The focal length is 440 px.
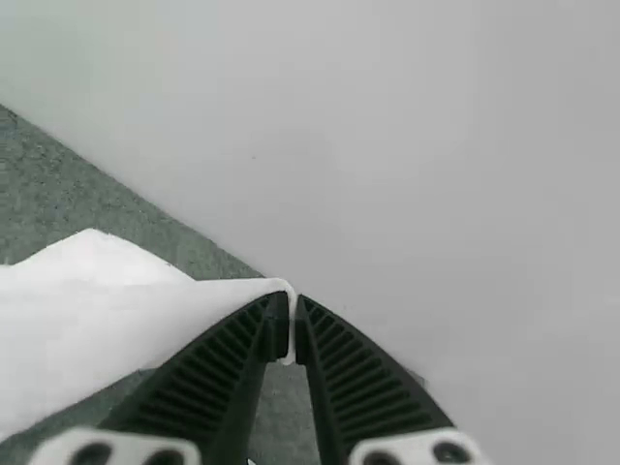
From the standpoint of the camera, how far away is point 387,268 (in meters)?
0.52

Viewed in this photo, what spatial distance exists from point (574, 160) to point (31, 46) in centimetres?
49.4

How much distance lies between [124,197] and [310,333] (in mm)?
411

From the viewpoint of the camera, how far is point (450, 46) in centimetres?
34.6

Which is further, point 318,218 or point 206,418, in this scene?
point 318,218

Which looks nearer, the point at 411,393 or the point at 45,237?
the point at 411,393

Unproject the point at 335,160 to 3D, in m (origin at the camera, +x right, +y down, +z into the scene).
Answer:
(0.016, -0.072, 0.430)

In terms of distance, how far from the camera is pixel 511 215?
0.45 metres

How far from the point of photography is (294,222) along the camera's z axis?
490 mm

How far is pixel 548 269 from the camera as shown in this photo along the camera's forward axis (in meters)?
0.49

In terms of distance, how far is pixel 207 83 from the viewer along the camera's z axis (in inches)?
15.30

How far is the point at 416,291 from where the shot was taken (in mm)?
542

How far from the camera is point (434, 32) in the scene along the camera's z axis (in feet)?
1.12

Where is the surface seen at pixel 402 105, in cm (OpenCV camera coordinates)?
(7.3, -11.2, 38.4)

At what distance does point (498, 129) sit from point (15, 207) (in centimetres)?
42.9

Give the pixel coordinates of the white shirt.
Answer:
(108, 300)

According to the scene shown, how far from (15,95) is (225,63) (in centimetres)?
21.3

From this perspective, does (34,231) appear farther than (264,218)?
No
